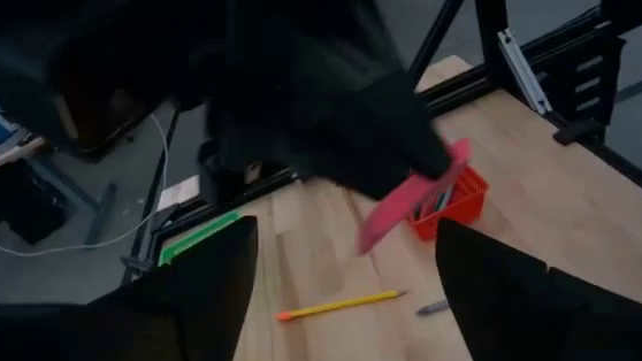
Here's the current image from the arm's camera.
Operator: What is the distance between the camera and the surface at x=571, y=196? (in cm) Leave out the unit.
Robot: 47.4
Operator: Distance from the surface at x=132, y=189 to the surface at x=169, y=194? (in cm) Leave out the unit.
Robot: 236.2
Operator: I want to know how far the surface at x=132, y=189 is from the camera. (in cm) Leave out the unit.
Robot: 294.2
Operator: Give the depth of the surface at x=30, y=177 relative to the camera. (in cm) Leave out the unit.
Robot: 284.6
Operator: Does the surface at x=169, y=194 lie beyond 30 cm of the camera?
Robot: yes
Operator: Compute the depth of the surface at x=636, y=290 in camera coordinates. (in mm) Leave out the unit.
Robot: 372
